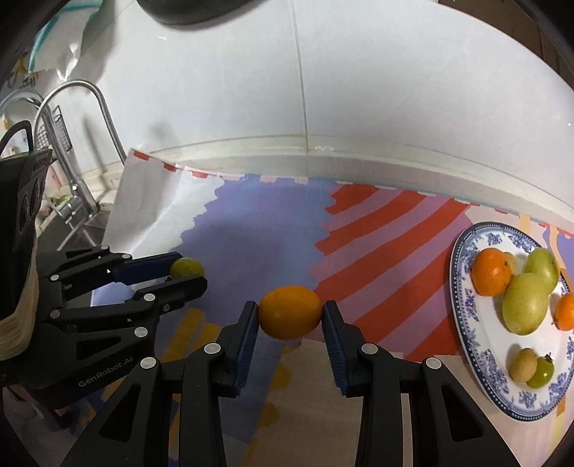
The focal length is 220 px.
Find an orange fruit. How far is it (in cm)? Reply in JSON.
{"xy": [290, 311], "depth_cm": 10.7}
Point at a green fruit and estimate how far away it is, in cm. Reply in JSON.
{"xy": [187, 267], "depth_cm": 14.9}
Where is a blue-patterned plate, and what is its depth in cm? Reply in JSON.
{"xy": [466, 323], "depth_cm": 11.4}
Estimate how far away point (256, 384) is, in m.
0.121
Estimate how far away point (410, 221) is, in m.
0.206
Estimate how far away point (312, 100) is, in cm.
20.4
